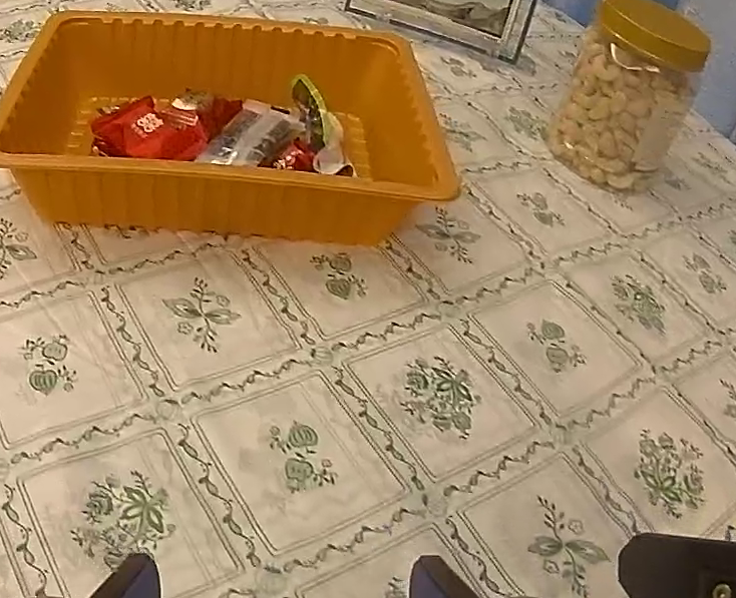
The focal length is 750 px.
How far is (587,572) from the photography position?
32.7cm

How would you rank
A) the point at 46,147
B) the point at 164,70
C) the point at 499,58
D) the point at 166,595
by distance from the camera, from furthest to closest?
the point at 499,58, the point at 164,70, the point at 46,147, the point at 166,595

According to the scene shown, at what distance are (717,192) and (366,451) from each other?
453 millimetres

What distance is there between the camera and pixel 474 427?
1.242 ft

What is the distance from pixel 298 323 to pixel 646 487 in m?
0.209

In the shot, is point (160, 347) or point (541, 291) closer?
point (160, 347)

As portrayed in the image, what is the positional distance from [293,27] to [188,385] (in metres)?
0.307

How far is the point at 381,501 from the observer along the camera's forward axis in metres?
0.334

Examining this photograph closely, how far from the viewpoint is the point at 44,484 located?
0.991ft

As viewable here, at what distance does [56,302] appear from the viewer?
38.1 cm

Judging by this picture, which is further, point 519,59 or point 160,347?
point 519,59

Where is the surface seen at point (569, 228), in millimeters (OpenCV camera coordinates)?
(143, -52, 519)

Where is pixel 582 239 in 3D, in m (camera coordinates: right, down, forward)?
(0.151, -0.044, 0.514)

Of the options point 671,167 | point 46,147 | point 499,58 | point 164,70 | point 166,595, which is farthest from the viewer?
point 499,58

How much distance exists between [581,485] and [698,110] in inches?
22.61

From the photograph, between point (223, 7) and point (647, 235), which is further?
point (223, 7)

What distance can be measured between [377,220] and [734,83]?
0.525m

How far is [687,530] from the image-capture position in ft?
1.170

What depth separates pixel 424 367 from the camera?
402mm

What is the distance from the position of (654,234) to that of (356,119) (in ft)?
0.799

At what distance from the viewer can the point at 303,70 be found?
55.1 cm

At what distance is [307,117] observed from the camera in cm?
52.0

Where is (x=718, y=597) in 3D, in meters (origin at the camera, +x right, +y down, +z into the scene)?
(0.085, 0.068, 0.154)
